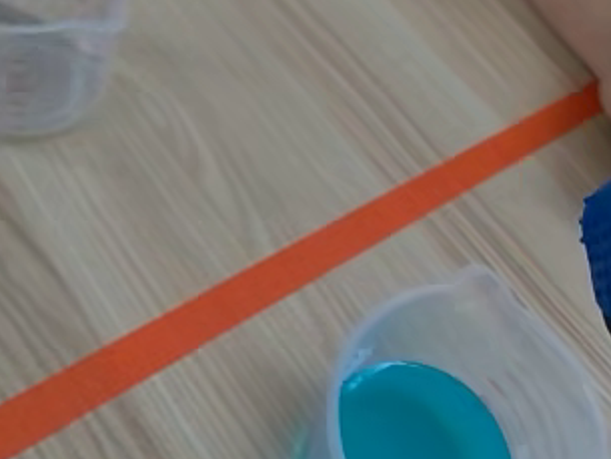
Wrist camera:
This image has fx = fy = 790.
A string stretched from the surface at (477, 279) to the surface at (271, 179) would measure 5.4 in.
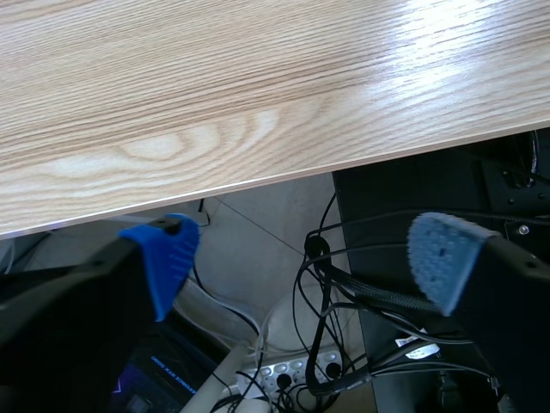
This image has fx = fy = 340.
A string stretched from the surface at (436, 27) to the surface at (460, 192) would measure 10.1 in.
